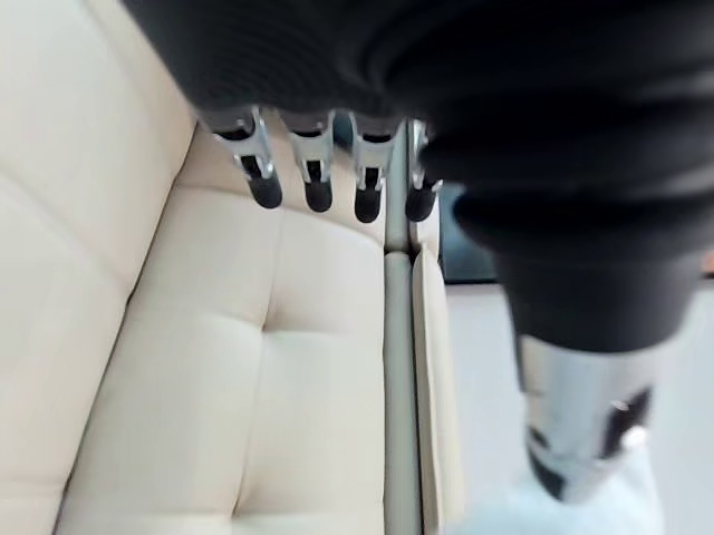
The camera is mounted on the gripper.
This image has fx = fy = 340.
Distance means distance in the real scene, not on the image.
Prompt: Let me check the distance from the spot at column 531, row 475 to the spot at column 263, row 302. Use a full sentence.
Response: The straight-line distance between the spot at column 531, row 475 and the spot at column 263, row 302 is 541 mm.

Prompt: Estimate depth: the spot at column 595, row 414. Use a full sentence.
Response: The distance between the lens and the spot at column 595, row 414 is 71 mm.

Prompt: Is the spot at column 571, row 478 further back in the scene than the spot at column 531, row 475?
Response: No

